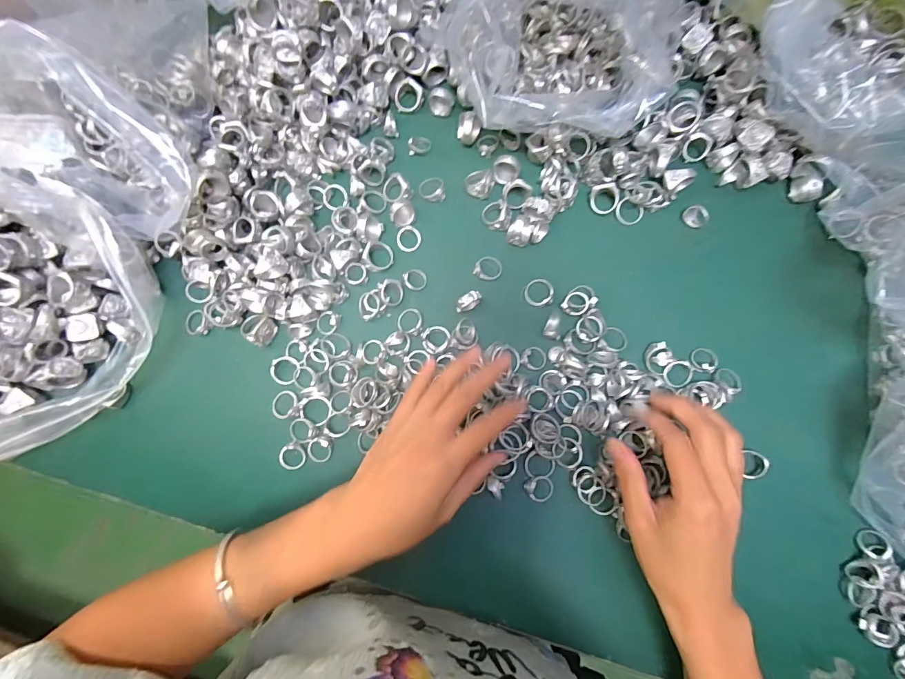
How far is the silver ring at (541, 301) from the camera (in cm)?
36.1
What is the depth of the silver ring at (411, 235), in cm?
37.4
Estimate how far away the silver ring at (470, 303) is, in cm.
35.6
